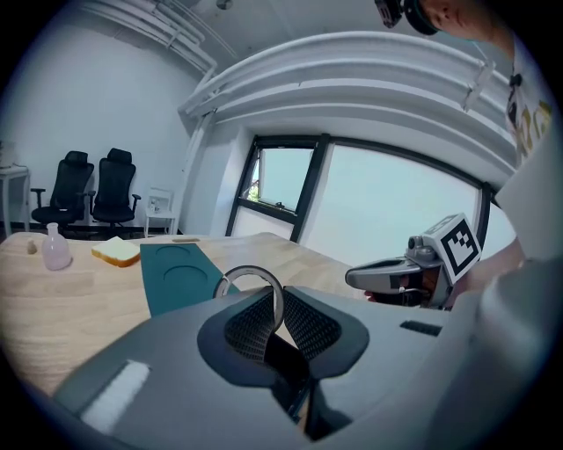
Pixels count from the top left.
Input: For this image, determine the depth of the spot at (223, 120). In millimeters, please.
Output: 1552mm or so.
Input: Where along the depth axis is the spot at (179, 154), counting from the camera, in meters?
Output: Approximately 1.685m.
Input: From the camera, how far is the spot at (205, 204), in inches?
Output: Roughly 62.4in.
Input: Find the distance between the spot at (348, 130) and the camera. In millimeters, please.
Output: The camera is 958mm from the spot at (348, 130).
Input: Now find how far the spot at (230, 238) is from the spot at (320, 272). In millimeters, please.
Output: Straight line: 487mm.
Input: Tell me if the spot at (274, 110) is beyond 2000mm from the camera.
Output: No.
